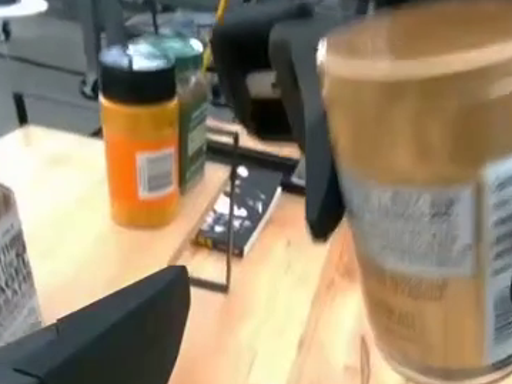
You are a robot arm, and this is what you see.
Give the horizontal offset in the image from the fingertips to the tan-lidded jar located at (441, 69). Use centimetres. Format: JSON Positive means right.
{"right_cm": 1.8}
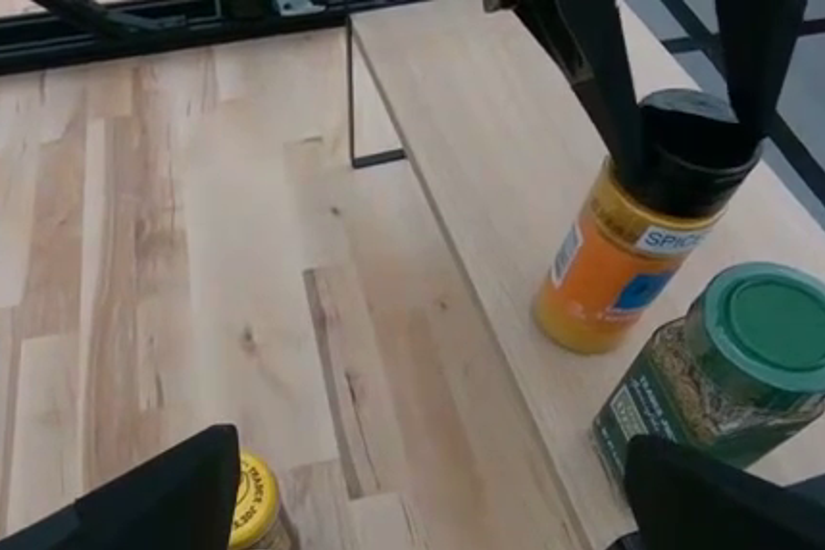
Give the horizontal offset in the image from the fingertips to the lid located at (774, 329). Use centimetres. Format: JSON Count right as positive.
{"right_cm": 10.3}
